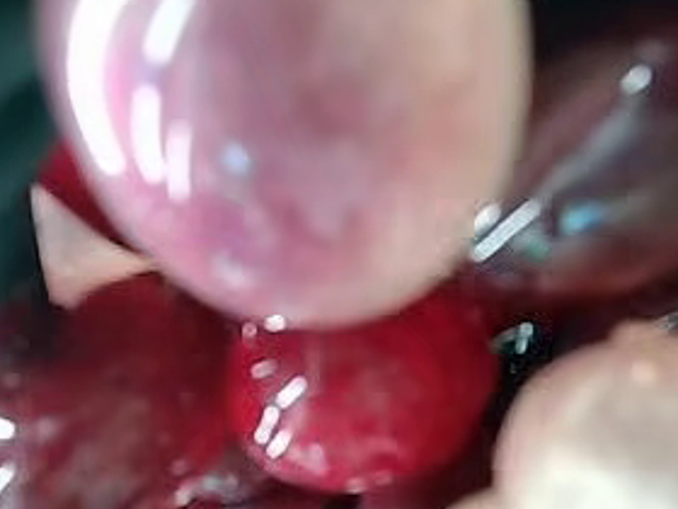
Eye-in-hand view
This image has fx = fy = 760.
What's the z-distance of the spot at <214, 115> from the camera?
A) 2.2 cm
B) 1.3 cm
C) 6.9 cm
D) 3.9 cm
C
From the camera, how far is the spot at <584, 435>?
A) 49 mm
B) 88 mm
B
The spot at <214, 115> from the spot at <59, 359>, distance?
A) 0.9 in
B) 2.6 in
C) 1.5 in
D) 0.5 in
C
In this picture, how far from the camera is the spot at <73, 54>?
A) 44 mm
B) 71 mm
B
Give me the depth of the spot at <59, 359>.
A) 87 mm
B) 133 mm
A
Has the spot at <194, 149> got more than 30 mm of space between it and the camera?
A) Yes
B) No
A
